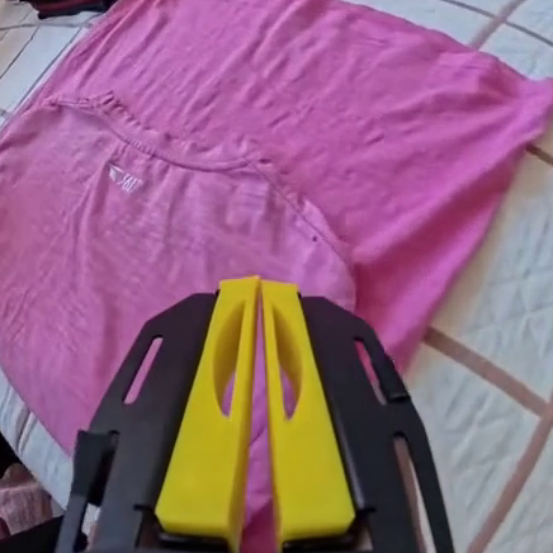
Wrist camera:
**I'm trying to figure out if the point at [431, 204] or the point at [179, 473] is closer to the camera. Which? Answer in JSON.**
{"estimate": "point at [179, 473]"}

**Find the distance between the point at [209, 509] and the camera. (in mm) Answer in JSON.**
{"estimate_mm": 56}

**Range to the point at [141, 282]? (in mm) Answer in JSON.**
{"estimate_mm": 277}

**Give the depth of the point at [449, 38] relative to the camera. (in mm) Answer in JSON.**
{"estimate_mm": 307}

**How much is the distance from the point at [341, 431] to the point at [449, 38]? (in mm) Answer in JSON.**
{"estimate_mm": 406}

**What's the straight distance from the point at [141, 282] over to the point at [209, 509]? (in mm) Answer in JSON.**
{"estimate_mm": 245}

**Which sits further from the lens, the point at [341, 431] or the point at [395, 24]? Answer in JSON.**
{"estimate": "point at [395, 24]"}

